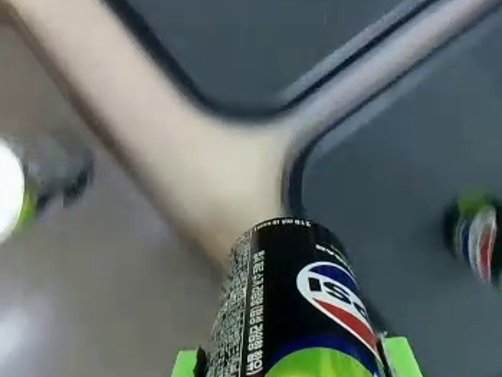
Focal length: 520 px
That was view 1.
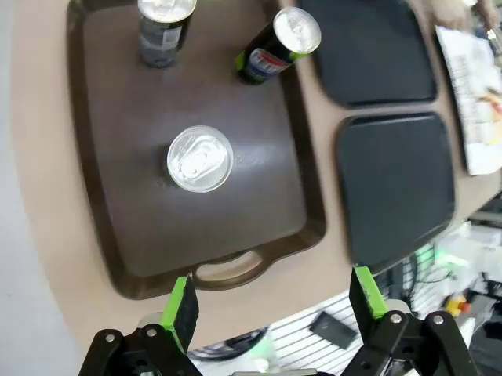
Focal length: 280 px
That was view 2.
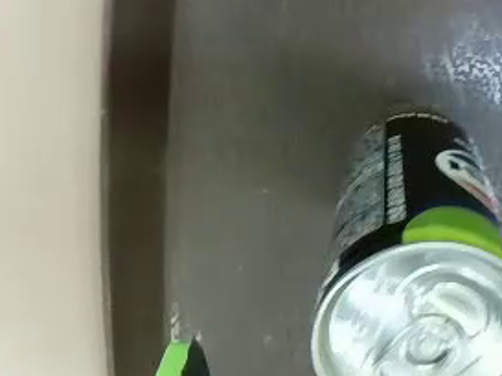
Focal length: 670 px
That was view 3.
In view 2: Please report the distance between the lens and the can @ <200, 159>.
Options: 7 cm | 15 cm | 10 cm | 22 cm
22 cm
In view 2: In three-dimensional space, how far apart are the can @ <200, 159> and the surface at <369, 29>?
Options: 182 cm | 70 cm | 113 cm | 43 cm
43 cm
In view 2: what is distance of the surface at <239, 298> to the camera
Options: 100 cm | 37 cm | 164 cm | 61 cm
37 cm
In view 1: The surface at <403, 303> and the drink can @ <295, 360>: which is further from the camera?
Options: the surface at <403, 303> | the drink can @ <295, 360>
the surface at <403, 303>
